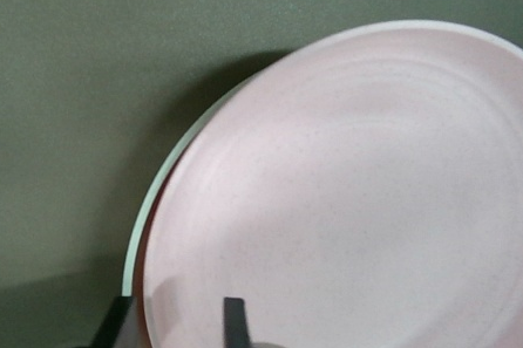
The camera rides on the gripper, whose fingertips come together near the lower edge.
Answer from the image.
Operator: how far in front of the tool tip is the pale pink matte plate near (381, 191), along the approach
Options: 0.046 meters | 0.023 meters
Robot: 0.046 meters
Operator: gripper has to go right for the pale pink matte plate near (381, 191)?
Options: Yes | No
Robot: Yes
